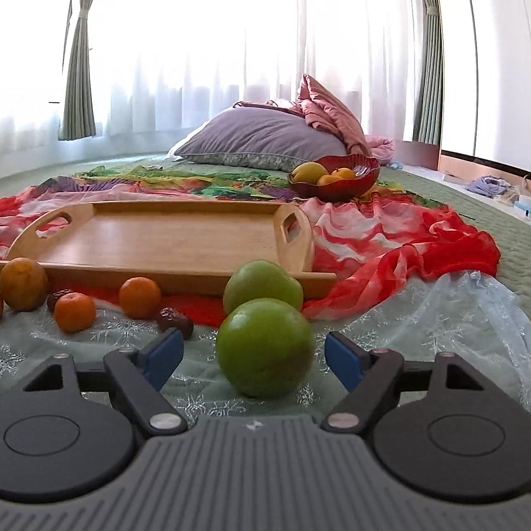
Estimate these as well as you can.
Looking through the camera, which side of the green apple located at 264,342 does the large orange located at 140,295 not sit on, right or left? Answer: Right
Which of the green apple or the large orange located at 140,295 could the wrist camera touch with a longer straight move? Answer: The large orange
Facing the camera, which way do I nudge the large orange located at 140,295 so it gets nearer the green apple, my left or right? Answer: Left
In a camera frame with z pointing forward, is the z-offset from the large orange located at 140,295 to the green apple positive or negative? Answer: Negative
